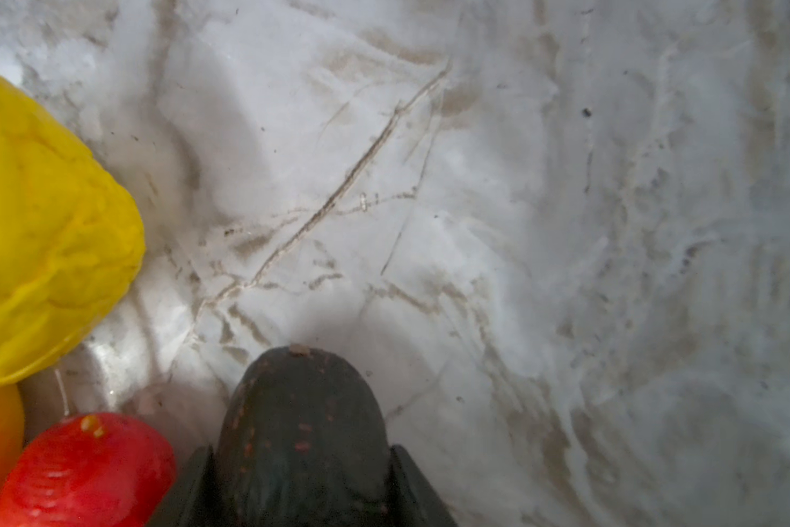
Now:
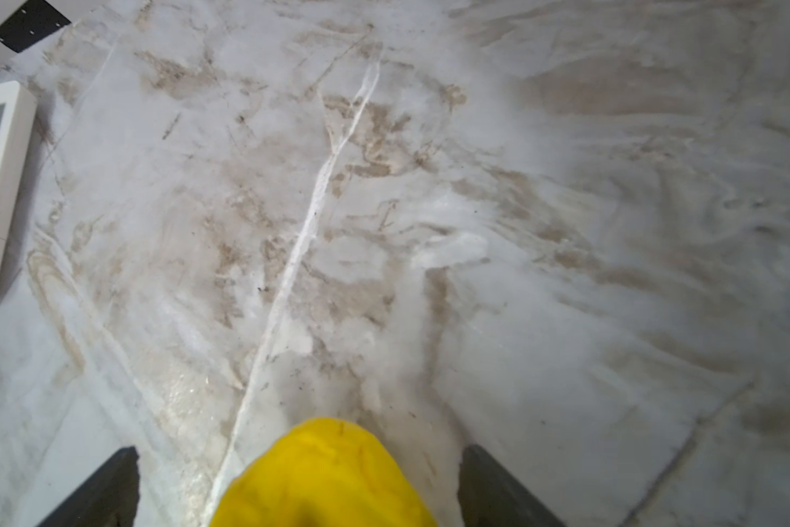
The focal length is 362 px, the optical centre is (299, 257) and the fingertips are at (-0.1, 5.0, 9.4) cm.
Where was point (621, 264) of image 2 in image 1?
out of view
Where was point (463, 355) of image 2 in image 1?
[190, 69]
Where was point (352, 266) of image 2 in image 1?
out of view
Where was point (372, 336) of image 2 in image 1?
[92, 58]
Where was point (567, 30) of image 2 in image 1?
out of view
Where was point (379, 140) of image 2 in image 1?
out of view
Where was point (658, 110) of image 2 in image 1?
out of view
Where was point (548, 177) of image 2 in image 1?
out of view
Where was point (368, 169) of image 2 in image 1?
out of view
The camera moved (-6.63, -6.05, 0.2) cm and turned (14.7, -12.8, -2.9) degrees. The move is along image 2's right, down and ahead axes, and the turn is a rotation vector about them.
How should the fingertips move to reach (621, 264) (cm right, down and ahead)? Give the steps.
Same point in image 1: out of view, so can't triangulate
Estimated depth ≈ 13.1 cm
Right of the camera = (x - centre x) · depth / focal length = (621 - 299) · 13.1 / 362 = 11.7 cm
Down from the camera = (y - centre y) · depth / focal length = (264 - 257) · 13.1 / 362 = 0.3 cm
Offset = (right, down, depth) - fingertips = (11.7, 0.3, 13.1) - (-0.1, 5.0, 9.4) = (11.8, -4.7, 3.7) cm
Would closing now pinch that exact spot? no
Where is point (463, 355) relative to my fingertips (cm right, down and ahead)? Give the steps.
Same point in image 1: (190, 69)
Lens distortion: small, but non-square pixels can throw off triangulation
Estimated depth ≈ 13.5 cm
Right of the camera ≈ 6.1 cm
Down from the camera ≈ 3.4 cm
Offset = (right, down, depth) - fingertips = (6.1, 3.4, 13.5) - (-0.1, 5.0, 9.4) = (6.2, -1.6, 4.1) cm
Would closing now pinch that exact spot? no
